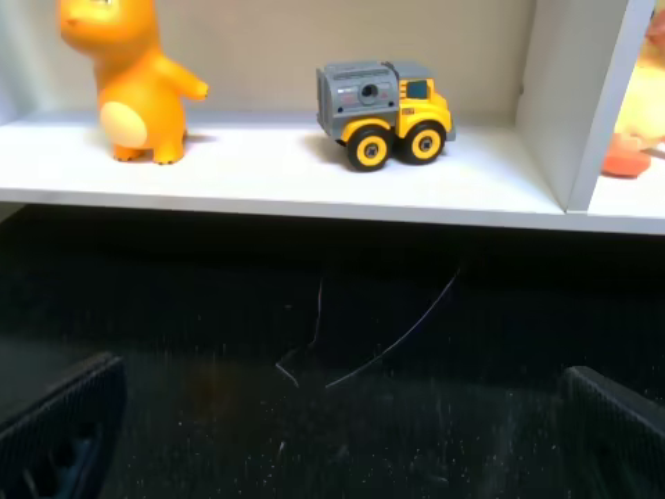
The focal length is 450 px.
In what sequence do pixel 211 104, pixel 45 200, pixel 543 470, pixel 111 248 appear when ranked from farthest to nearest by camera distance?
1. pixel 211 104
2. pixel 111 248
3. pixel 45 200
4. pixel 543 470

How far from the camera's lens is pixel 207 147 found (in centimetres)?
39.0

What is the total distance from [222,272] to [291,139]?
0.13 m

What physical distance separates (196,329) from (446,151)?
0.24 m

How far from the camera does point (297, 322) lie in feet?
1.10

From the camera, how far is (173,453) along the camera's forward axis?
24.7 cm

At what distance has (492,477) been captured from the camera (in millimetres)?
234

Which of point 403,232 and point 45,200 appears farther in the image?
point 403,232

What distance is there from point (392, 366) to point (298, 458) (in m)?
0.09

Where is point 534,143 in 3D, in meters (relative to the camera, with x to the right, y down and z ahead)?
(0.158, -0.083, 0.357)

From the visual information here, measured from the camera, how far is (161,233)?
1.464ft

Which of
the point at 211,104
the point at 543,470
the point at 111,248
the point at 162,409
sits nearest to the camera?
the point at 543,470

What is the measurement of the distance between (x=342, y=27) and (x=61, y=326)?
0.35 metres

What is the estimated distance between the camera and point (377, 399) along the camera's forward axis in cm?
27.6

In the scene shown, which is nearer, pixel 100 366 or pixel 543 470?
pixel 100 366

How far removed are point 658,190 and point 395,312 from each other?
0.19 metres

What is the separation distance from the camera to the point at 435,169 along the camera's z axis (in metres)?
0.34

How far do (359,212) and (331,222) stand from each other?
151 millimetres

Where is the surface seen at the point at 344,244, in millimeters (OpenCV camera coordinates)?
(11, -5, 420)

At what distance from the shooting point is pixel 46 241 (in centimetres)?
44.0

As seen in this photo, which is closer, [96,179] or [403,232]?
[96,179]

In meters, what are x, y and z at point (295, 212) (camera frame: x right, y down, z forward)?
(-0.025, -0.025, 0.307)

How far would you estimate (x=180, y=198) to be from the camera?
314 millimetres
